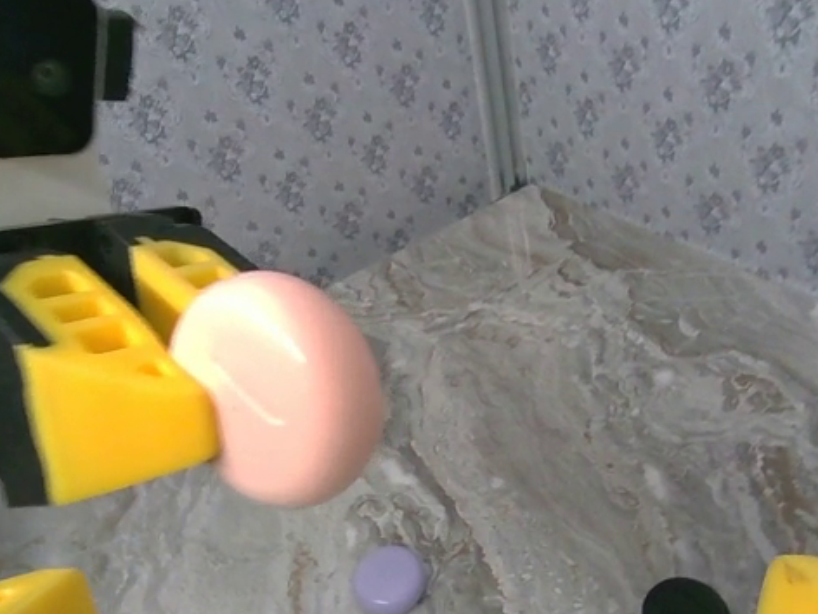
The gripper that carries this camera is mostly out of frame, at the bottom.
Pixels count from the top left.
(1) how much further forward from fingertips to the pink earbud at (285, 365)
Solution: ~40 millimeters.
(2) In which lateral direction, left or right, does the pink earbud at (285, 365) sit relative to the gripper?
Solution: Left.
